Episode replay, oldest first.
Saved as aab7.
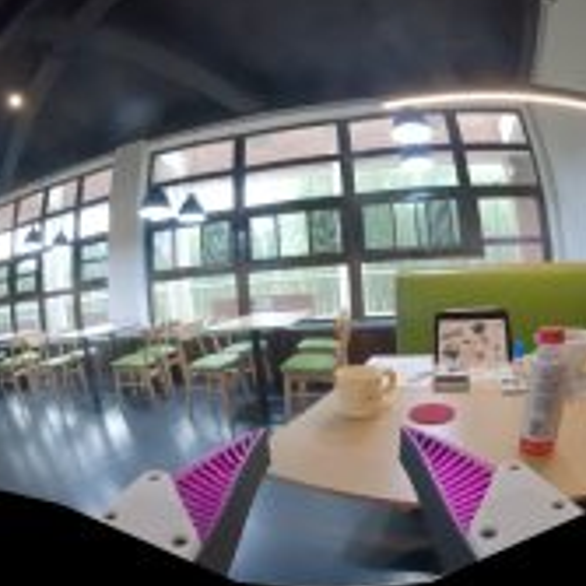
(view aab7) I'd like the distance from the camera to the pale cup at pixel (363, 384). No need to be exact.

0.5 m

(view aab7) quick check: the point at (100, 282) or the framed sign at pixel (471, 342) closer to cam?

the framed sign at pixel (471, 342)

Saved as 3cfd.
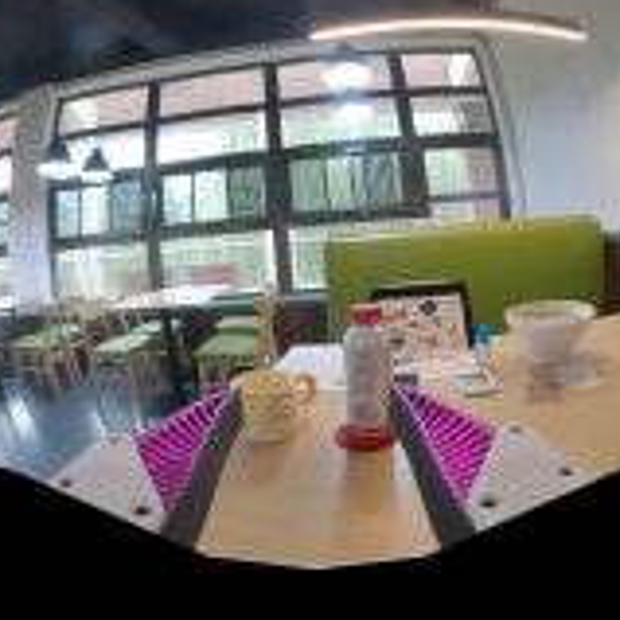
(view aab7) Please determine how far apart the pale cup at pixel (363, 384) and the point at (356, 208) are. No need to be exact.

2.5 m

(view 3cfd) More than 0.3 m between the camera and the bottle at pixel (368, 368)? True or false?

true

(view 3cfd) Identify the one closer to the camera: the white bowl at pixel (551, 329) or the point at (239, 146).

the white bowl at pixel (551, 329)

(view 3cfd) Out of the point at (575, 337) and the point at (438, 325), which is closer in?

the point at (575, 337)

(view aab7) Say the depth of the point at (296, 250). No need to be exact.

3.0 m

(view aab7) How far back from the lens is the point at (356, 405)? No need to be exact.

0.5 m

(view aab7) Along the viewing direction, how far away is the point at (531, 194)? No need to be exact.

2.2 m

